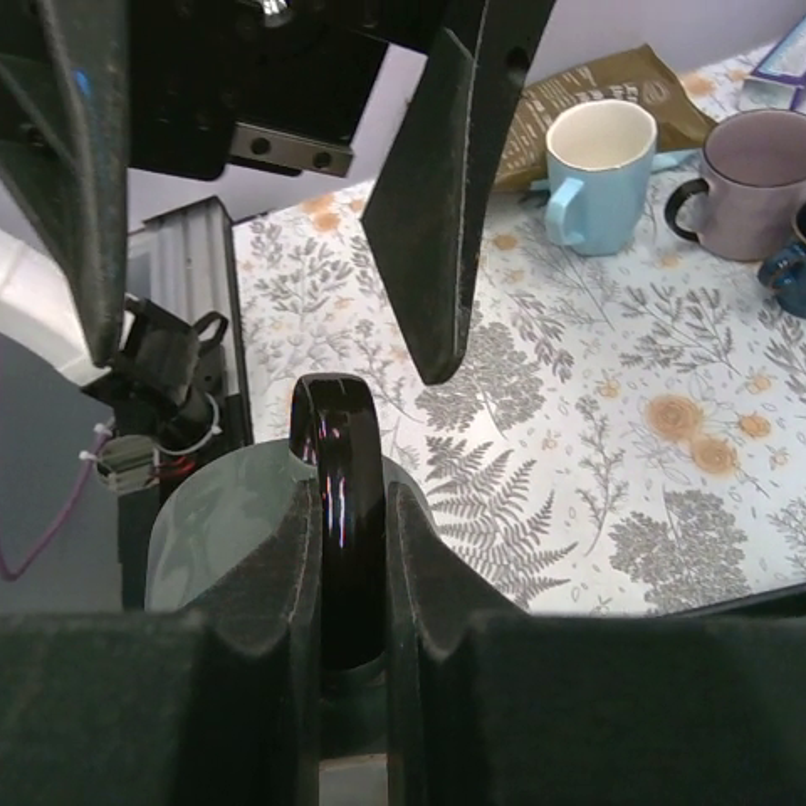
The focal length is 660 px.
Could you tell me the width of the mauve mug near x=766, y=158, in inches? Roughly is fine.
About 3 inches
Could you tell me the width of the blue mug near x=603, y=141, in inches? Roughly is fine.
About 3 inches
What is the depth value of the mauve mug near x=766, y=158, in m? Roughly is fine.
About 0.52 meters
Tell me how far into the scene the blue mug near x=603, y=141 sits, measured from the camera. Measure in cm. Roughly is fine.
About 53 centimeters
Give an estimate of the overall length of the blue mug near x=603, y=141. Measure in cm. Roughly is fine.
About 12 centimeters
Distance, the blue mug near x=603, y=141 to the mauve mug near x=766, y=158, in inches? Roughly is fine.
About 5 inches
